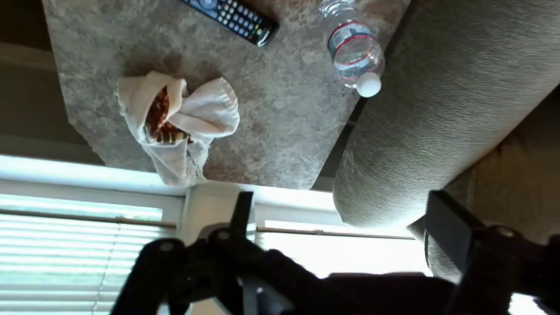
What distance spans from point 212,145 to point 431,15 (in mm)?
463

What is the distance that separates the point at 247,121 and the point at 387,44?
11.56 inches

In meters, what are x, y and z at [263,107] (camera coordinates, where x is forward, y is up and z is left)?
(0.626, 0.103, 0.036)

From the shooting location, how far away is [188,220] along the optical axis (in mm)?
784

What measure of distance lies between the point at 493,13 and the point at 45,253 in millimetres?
1015

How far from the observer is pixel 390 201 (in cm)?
56.2

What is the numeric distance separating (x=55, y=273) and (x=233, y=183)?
481 millimetres

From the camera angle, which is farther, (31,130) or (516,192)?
(31,130)

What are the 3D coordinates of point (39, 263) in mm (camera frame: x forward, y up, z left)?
(778, -251, 589)

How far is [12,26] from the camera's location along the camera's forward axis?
1.015m

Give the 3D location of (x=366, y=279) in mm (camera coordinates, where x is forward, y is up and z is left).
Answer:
(94, -35, -25)

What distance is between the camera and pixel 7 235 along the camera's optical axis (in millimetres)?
781

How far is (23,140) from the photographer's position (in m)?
0.841

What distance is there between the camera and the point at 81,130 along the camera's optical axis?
63.7 centimetres

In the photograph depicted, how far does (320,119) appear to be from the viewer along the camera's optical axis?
0.658 m

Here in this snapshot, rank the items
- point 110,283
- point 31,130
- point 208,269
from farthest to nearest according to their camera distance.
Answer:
point 31,130 > point 110,283 > point 208,269

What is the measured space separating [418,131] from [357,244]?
0.640m

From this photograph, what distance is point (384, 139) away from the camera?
20.66 inches

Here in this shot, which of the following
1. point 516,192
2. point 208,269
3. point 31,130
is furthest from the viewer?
point 31,130

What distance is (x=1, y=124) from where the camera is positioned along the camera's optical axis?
0.864 metres

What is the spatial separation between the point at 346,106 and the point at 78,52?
476 mm

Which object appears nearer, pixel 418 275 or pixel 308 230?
pixel 418 275

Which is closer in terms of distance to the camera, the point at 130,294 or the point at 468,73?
the point at 130,294
